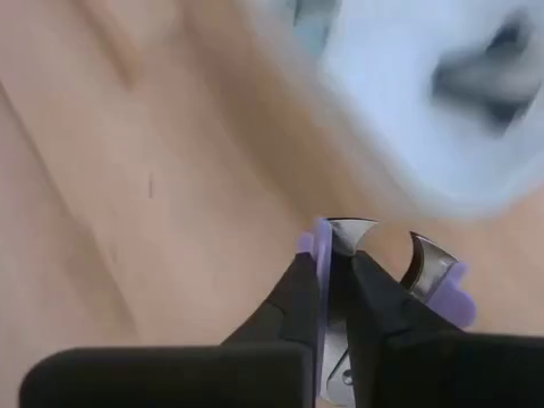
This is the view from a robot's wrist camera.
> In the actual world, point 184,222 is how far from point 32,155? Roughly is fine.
0.12 m
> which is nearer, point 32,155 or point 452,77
Point 452,77
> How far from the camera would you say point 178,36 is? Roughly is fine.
0.26 m
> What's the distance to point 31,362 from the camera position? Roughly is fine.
0.22 m
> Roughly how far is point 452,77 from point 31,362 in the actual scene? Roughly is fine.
0.30 m
